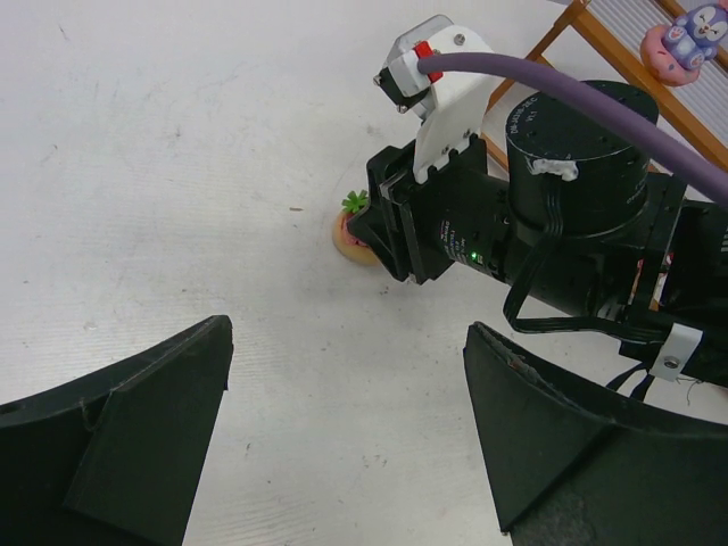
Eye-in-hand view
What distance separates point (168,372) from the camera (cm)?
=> Approximately 10.1 cm.
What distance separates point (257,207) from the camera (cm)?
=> Approximately 40.4 cm.
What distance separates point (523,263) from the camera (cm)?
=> Approximately 22.4 cm.
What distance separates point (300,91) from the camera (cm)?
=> Approximately 45.5 cm.
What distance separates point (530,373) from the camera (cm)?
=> Approximately 9.7 cm.
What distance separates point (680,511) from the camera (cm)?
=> Approximately 5.4 cm.
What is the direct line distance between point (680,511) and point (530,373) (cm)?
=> Approximately 4.4 cm.
